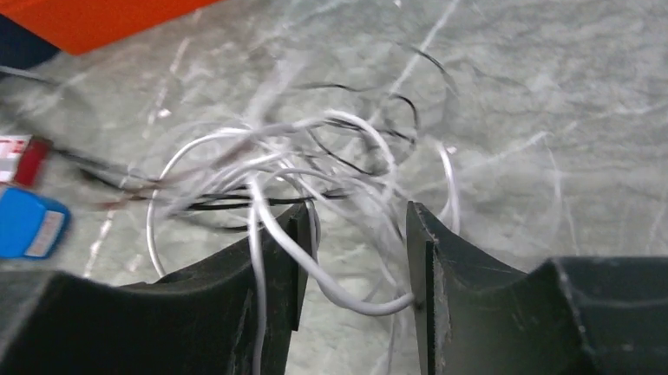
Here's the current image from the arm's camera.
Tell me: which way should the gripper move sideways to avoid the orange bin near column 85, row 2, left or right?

right

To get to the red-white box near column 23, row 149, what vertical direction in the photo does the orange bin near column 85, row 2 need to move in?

down

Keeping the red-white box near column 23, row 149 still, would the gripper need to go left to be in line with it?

Yes.

